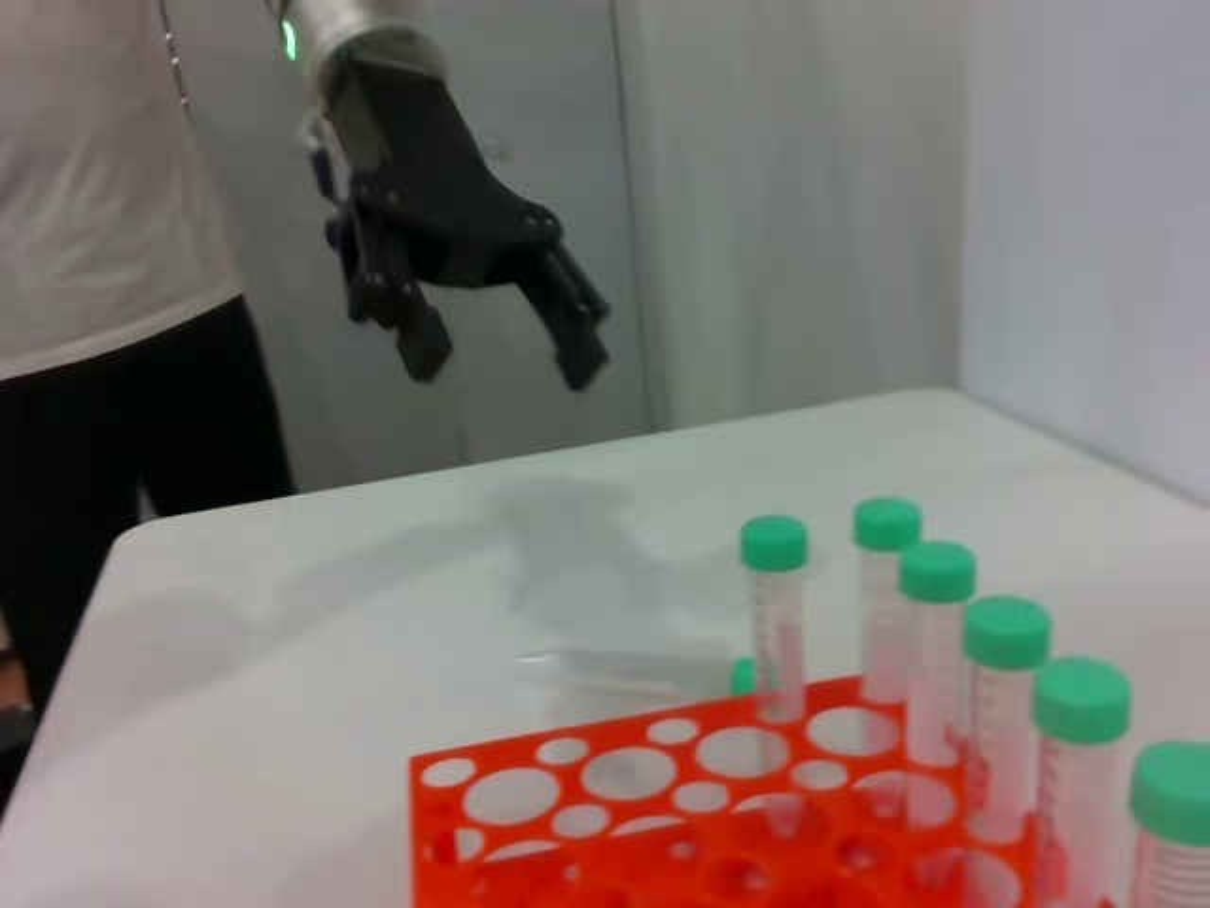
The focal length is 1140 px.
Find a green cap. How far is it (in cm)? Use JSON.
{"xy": [1082, 695], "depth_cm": 26.5}
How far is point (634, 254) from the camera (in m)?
1.984
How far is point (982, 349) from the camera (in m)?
0.857
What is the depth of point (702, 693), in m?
0.503
